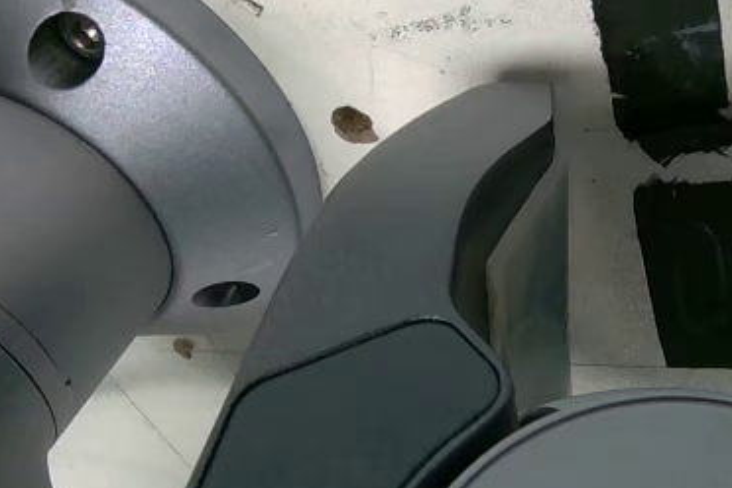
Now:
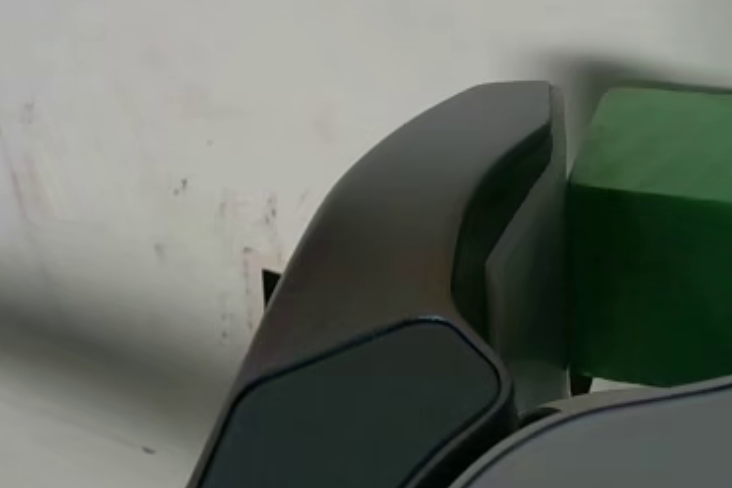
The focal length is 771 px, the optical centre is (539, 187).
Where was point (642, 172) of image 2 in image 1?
moved
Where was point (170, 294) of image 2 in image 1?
out of view
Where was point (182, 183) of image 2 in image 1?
out of view
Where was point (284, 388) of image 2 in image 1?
on the gripper
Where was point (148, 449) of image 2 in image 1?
out of view
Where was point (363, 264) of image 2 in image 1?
on the gripper
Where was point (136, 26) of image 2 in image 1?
out of view
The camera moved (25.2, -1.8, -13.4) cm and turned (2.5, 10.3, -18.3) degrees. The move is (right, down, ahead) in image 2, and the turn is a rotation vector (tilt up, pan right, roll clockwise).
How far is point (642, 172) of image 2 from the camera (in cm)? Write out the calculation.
Same point in image 1: it moved, so can't triangulate
Depth by eye ≈ 11.7 cm
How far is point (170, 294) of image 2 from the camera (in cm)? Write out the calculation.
Same point in image 1: out of view, so can't triangulate
Depth by eye ≈ 23.5 cm
